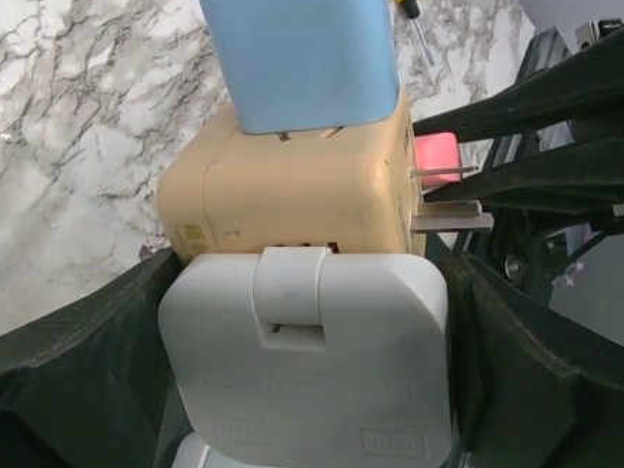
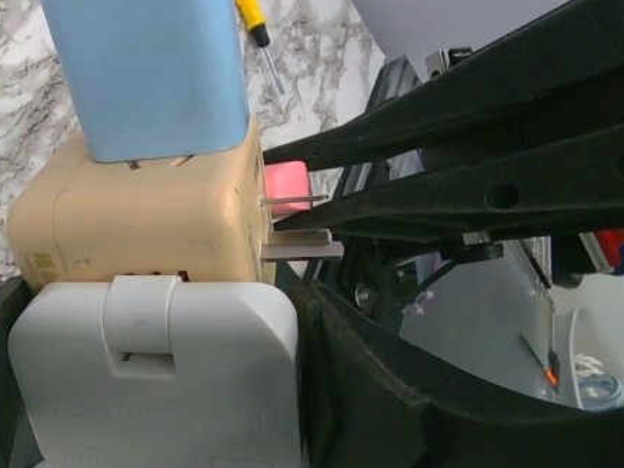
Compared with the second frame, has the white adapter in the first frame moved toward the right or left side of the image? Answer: Right
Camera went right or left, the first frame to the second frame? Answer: Right
